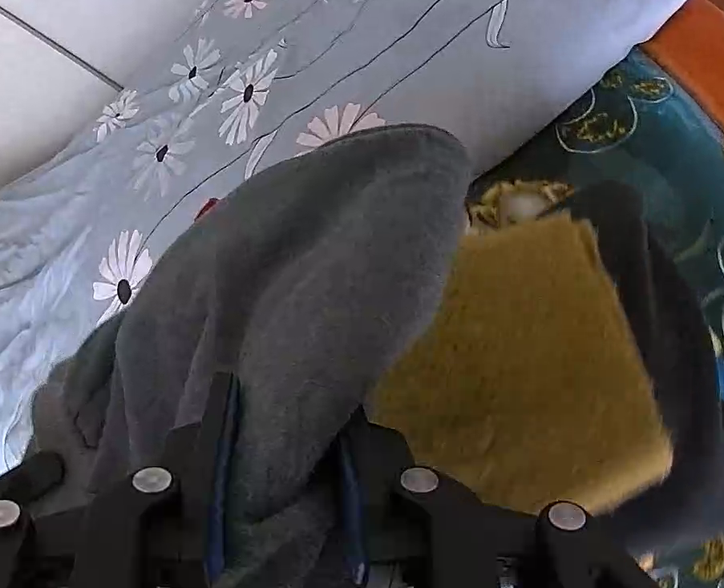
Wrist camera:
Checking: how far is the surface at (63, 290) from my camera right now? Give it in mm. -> 860
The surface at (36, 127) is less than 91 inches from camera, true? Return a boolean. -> True
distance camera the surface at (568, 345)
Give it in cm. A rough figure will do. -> 22
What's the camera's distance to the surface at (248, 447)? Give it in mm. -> 97
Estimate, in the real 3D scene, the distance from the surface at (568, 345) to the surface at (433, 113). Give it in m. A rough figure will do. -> 0.34
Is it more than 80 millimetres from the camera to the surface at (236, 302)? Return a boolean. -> True
